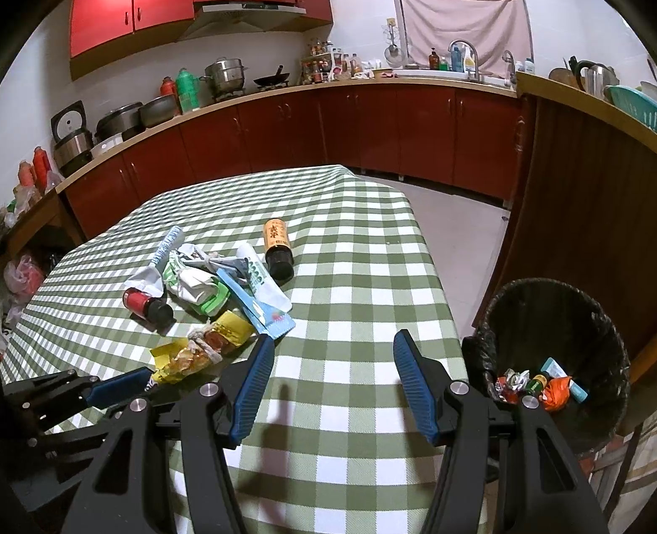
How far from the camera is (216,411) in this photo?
6.7 centimetres

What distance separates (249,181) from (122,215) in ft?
3.21

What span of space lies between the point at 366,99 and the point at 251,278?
1.71m

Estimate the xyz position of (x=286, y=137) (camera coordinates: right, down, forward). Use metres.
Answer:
(-0.290, -0.883, 1.593)

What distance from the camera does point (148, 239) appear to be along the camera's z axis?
12.87 inches

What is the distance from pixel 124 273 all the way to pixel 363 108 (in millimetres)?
1723

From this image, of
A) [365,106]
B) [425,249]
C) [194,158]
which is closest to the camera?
[425,249]

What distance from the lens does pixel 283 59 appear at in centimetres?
169.9

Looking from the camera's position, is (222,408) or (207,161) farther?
(207,161)

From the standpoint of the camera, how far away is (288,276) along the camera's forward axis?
0.20 meters

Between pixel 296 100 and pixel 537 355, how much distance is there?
1.88m

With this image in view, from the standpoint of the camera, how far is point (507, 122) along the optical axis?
999mm

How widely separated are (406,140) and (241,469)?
1753mm

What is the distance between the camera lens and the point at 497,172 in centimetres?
122.3

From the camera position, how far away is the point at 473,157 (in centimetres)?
126.6

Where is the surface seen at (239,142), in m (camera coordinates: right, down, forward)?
(-0.528, -0.739, 1.337)

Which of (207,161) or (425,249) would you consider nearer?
(425,249)

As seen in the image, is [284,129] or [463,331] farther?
[284,129]

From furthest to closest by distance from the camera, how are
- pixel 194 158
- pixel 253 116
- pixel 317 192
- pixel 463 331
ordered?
pixel 253 116
pixel 194 158
pixel 463 331
pixel 317 192

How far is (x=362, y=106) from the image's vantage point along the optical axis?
149.9cm

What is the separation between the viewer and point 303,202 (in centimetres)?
31.2

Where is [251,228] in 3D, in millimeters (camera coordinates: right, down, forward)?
(-88, -45, 285)

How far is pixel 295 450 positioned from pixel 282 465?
0.036 ft
